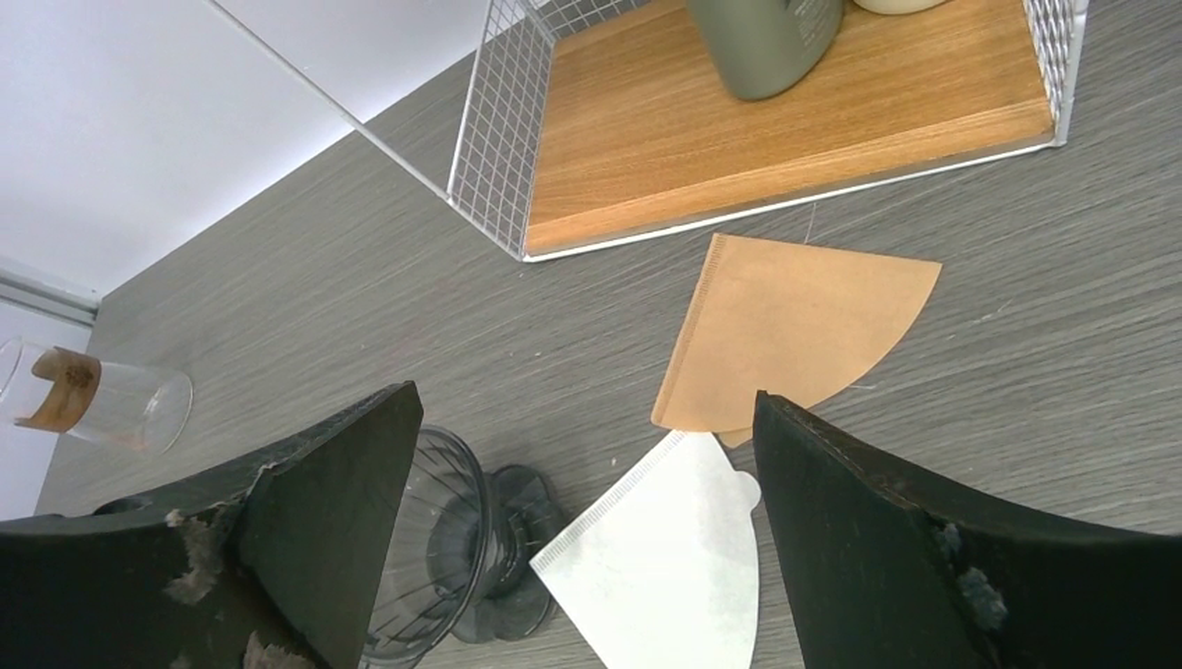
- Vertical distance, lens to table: 29 cm.
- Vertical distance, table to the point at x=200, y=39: 14 cm.
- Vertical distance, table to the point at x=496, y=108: 5 cm.
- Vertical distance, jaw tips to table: 17 cm.
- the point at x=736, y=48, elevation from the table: 5 cm.
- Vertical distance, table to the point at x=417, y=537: 4 cm.
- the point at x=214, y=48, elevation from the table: 12 cm.
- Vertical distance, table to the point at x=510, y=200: 2 cm.
